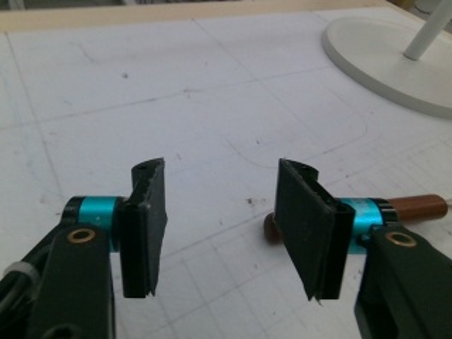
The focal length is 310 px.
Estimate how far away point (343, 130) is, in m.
0.27
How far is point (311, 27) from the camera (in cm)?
40.8
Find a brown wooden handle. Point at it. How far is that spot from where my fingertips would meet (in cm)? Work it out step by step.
Where the fingertips would meet: pixel (218, 189), depth ≈ 11.4 cm
Brown wooden handle: pixel (417, 208), depth ≈ 19.5 cm
Forward = object depth - fingertip depth = 19.5 - 11.4 = 8.1 cm
Right of the fingertips ≈ 13.5 cm
Down from the fingertips ≈ 1.8 cm
Straight-line distance = sqrt(forward^2 + right^2 + down^2) = sqrt(8.1^2 + 13.5^2 + 1.8^2) = 15.8 cm
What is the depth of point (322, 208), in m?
0.07
